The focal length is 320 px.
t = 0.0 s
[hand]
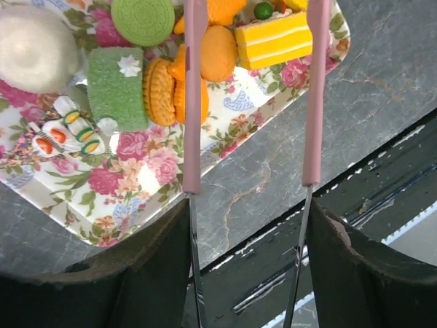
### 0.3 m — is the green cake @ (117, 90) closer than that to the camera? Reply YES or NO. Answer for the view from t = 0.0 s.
YES

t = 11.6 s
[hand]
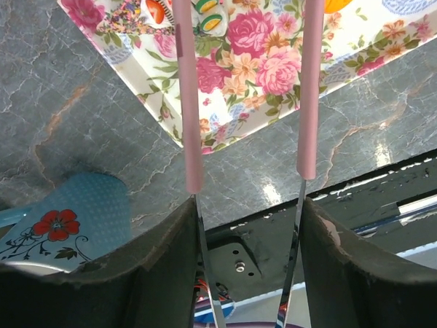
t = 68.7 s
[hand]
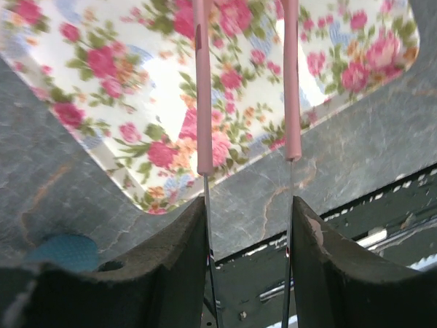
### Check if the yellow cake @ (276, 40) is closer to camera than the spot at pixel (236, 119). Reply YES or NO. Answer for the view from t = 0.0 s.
YES

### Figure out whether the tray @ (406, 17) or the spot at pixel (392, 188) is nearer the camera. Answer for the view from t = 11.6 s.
the tray @ (406, 17)

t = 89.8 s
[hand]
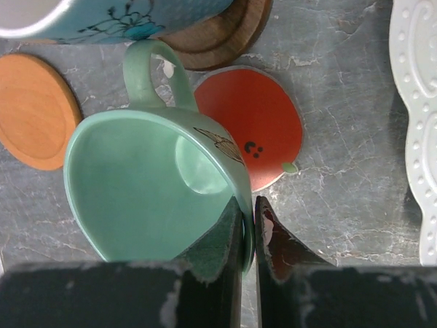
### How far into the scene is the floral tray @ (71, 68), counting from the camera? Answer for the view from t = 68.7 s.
around 0.272 m

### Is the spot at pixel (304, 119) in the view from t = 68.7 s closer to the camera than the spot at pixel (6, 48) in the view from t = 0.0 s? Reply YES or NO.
NO

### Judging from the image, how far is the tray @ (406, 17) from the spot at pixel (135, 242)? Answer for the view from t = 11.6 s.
around 0.213 m

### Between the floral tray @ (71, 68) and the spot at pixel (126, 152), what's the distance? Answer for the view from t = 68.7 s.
around 0.083 m

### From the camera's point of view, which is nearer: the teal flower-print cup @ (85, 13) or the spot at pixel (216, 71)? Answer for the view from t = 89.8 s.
the teal flower-print cup @ (85, 13)

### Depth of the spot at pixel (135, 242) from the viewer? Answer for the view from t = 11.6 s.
around 0.097 m

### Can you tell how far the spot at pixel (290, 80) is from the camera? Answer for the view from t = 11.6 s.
around 0.222 m

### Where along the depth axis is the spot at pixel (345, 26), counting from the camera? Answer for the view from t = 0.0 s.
around 0.263 m

